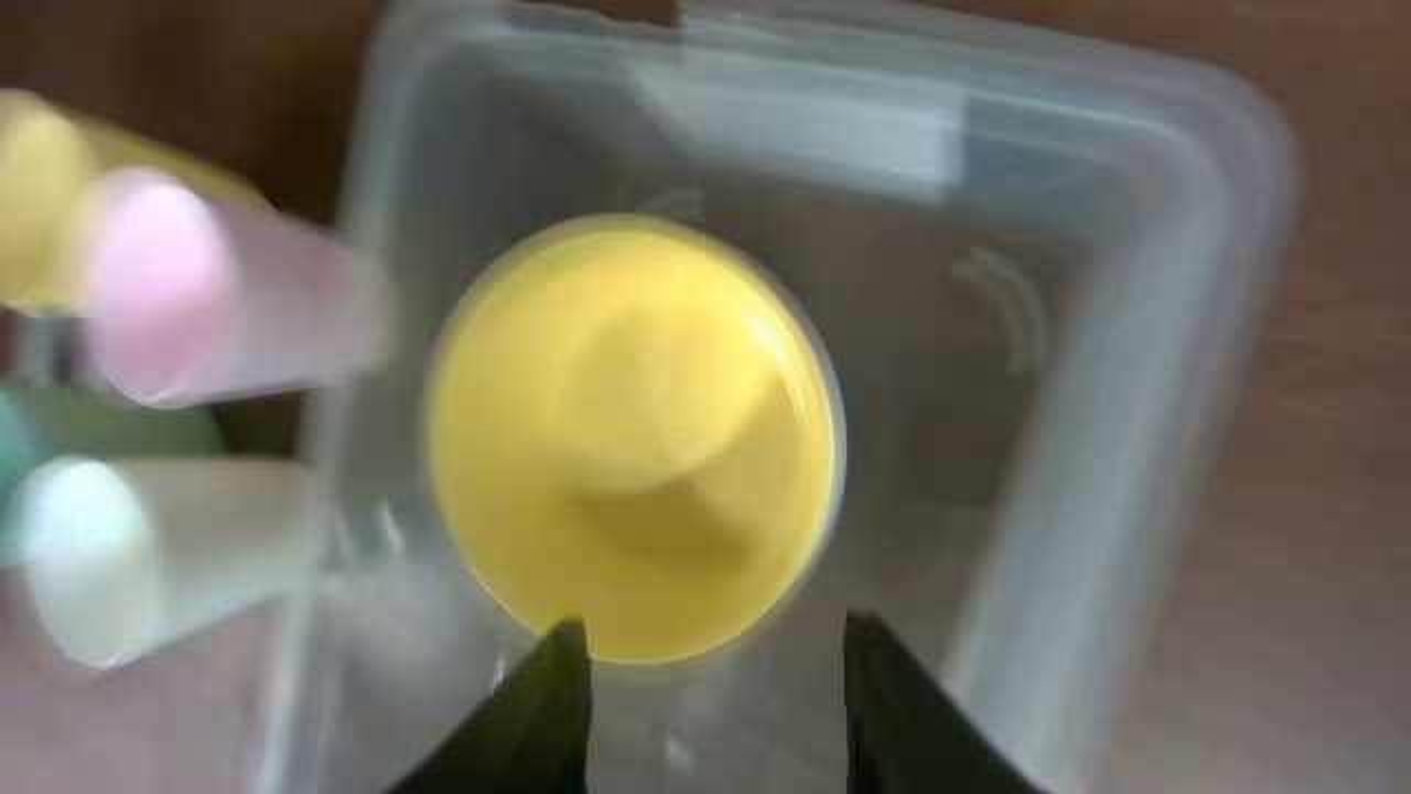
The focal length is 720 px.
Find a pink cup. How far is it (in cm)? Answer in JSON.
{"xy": [237, 309], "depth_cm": 23.5}
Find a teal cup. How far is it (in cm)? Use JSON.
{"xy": [60, 420], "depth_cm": 28.3}
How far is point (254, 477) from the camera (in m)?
0.296
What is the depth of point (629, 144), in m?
0.248
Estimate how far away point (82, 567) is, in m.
0.263
